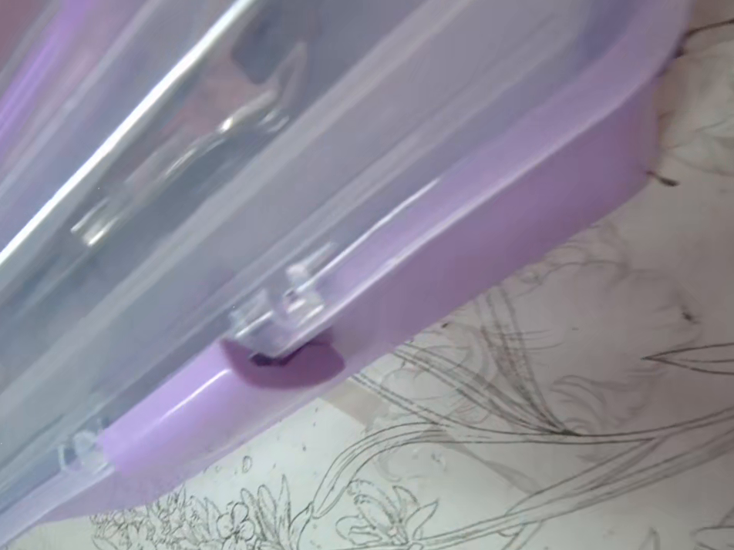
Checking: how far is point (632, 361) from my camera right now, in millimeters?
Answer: Roughly 147 millimeters
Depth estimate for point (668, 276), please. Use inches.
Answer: Roughly 5.8 inches
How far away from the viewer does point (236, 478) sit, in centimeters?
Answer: Roughly 21.3 centimeters
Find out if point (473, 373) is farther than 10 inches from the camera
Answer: No
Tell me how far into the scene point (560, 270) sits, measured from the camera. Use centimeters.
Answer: Roughly 16.4 centimeters
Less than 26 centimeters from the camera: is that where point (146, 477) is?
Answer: Yes
